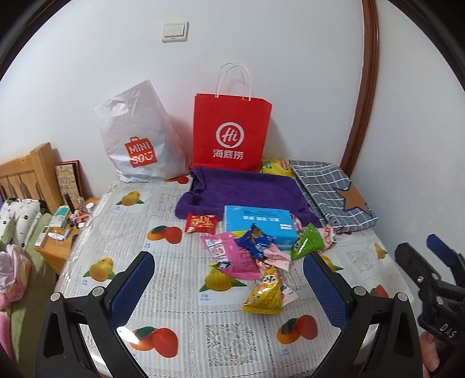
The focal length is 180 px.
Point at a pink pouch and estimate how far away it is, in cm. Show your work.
Location: (234, 260)
Endpoints: (216, 265), (245, 249)
Span in pixels = sqrt((245 - 216)^2 + (265 - 249)^2) = 33 px
True span ≈ 5.9 cm
Distance = focal length * true span / span in pixels = 180 * 5.9 / 33 = 32.2 cm
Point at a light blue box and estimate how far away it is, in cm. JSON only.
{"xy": [275, 222], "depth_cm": 37.1}
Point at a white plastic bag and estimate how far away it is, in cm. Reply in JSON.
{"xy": [141, 142], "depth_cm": 45.1}
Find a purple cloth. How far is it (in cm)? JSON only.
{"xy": [215, 189], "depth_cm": 54.5}
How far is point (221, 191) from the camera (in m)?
0.54
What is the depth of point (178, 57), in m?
0.44
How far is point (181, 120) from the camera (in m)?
0.58
